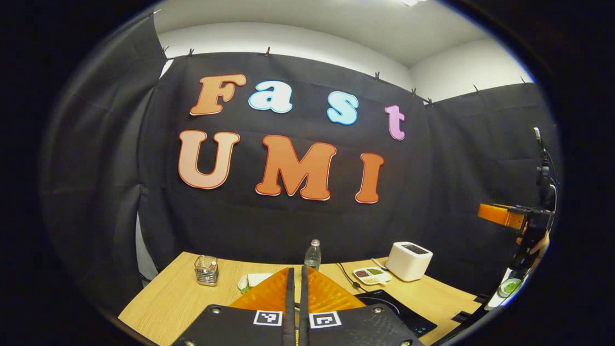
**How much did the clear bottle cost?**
Can't tell from the photo.

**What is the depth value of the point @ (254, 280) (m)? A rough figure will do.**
0.46 m

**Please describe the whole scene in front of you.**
A light wooden table stands before black curtains, on which large letters spell "Fast UMI". On the table are a glass, a clear bottle, a white box-shaped device and some flat items. Gripper fingers with orange parts and black-and-white markers reach in from the bottom, and more equipment with an orange part is at the right.

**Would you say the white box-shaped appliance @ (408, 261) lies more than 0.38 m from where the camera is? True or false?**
True

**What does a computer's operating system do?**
It manages the computer's hardware and lets other programs run on it.

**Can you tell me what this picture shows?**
It shows a wooden table with a few items on it, in front of a black curtain with big colourful letters, seen past the gripper's orange-tipped fingers.

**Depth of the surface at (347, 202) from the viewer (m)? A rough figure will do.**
0.85 m

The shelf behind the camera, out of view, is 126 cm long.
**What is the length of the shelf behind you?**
The shelf is 126 cm long.

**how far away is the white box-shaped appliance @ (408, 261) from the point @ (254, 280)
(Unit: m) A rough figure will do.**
0.58 m

